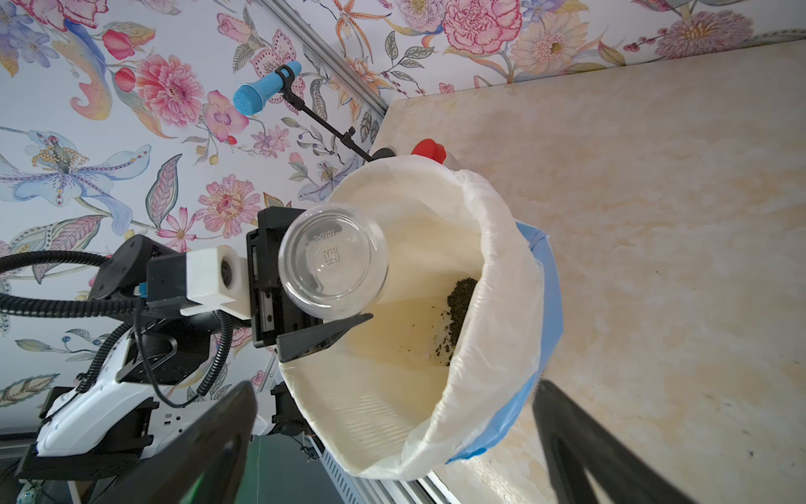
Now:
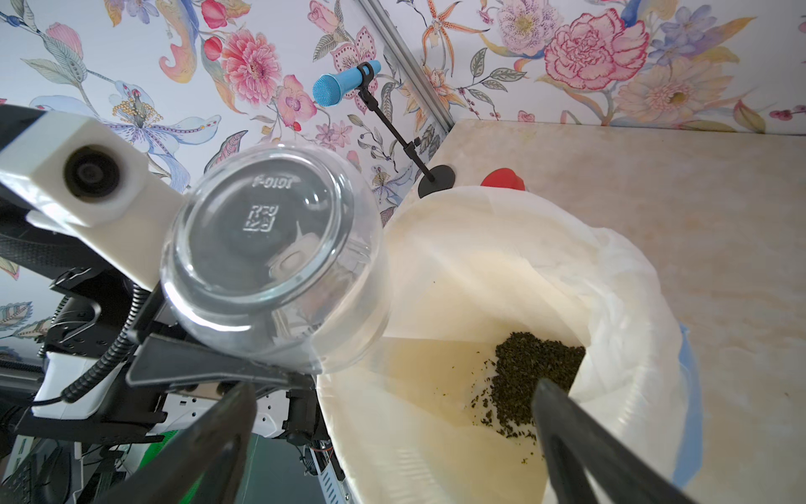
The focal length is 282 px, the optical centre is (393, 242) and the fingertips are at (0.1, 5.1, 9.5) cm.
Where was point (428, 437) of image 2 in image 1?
[389, 383]
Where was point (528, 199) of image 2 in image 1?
[415, 161]
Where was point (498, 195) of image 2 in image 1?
[395, 164]
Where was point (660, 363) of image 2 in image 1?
[499, 258]
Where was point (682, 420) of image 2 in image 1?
[542, 301]
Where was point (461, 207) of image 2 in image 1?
[373, 181]
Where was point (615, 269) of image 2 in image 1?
[469, 199]
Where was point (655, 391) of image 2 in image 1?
[496, 279]
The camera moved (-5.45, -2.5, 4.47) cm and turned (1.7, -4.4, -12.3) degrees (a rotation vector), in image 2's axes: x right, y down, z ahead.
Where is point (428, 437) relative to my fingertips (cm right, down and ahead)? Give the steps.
In image 1: (389, 383)
Lens distortion: small
Without the rotation = (389, 383) rotated by (-1.7, 4.4, 12.3) degrees = (379, 391)
Disparity in x = 379 - 428 = -49 px
Pixels from centre = 379 - 393 = -14 px
Depth = (focal length * move right - pixels from centre * move ahead) / disparity = (282 * (-5.45) - (-14) * 4.47) / (-49) = (-1536.9 - (-62.58)) / (-49) = -1474.32 / (-49) = 30.1 cm
Right of the camera ≈ 3.7 cm
Down from the camera ≈ 19.5 cm
Offset = (right, down, depth) - fingertips = (3.7, 19.5, 30.1) - (0.1, 5.1, 9.5) = (3.6, 14.4, 20.6) cm
Would the fingertips close on that exact spot? no
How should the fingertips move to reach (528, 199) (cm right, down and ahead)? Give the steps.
In image 1: (415, 161)
Lens distortion: small
Without the rotation = (415, 161) rotated by (-1.7, 4.4, 12.3) degrees = (453, 178)
Disparity in x = 453 - 528 = -75 px
Pixels from centre = 453 - 393 = 60 px
Depth = (focal length * move right - pixels from centre * move ahead) / disparity = (282 * (-5.45) - 60 * 4.47) / (-75) = (-1536.9 - 268.2) / (-75) = -1805.1 / (-75) = 24.1 cm
Right of the camera ≈ 11.5 cm
Down from the camera ≈ -3.4 cm
Offset = (right, down, depth) - fingertips = (11.5, -3.4, 24.1) - (0.1, 5.1, 9.5) = (11.4, -8.5, 14.6) cm
Would the fingertips close on that exact spot? no
